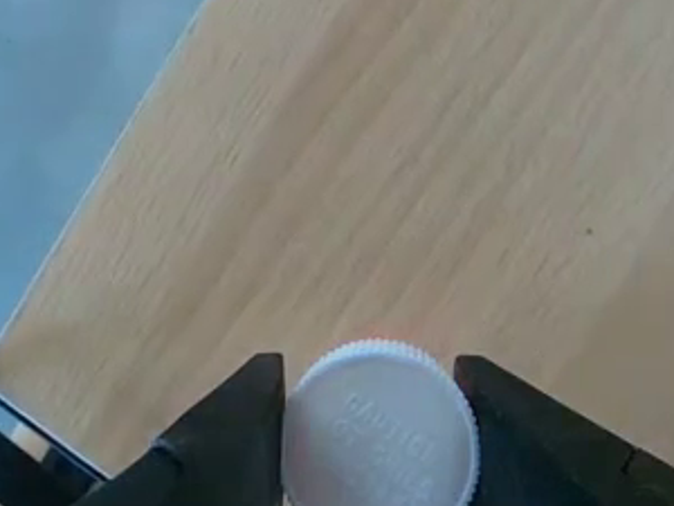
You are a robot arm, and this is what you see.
| distance camera to pixel x=232, y=205 (meters) | 0.17 |
| straight-line distance pixel x=607, y=228 to pixel x=232, y=205 (meters) | 0.08 |
| pixel x=151, y=248 z-depth (meters) | 0.17 |
| measured depth of pixel x=436, y=423 (meters) | 0.09 |
| camera range to pixel x=120, y=167 (meters) | 0.17 |
| pixel x=607, y=228 observed depth (meters) | 0.16 |
